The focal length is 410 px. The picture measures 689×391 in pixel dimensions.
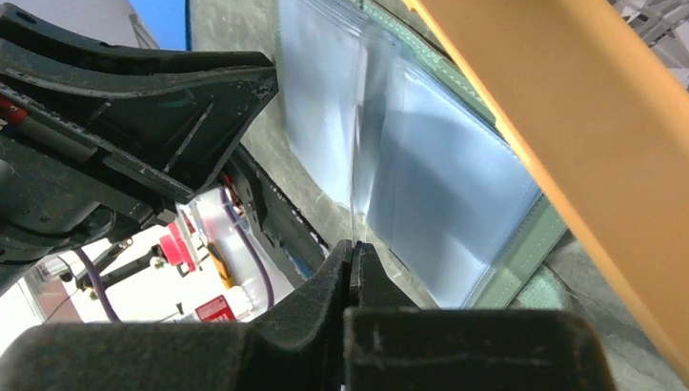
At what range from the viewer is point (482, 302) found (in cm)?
15.4

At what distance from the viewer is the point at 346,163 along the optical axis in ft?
0.63

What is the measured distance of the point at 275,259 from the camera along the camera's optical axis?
1.408 feet

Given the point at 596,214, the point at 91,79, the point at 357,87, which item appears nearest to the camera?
the point at 596,214

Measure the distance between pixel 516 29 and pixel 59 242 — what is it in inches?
9.31

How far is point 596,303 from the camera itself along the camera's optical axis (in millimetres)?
116

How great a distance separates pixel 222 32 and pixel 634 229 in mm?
301

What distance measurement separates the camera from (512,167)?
114mm

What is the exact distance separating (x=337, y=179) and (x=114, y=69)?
12.1cm

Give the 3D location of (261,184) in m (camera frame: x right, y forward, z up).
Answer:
(-0.073, 0.376, 0.010)

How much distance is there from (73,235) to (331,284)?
0.19 metres

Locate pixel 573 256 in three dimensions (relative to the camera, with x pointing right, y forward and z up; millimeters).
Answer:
(67, 116, -18)

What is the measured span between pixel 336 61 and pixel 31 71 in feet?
0.39

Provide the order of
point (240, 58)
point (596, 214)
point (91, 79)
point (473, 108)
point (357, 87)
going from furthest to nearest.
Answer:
point (240, 58) > point (91, 79) > point (357, 87) > point (473, 108) > point (596, 214)

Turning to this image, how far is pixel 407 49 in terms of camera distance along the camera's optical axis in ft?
0.45

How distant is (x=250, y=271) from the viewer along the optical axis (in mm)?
632

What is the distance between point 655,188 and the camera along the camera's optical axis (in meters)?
0.07

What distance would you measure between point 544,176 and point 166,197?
0.664 ft

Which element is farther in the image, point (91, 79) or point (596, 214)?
point (91, 79)

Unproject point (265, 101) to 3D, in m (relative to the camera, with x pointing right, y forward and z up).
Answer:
(-0.043, 0.232, 0.052)

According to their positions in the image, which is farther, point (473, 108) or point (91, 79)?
point (91, 79)

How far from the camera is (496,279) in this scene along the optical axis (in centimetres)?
14.1

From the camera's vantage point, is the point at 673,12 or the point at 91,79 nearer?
the point at 673,12
